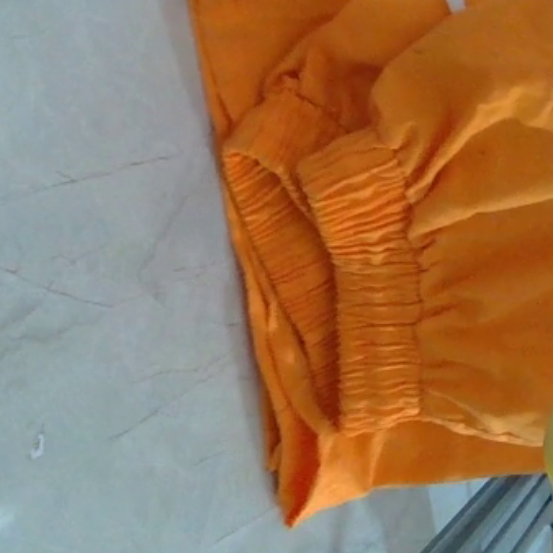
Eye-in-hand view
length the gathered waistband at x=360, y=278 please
about 152 mm
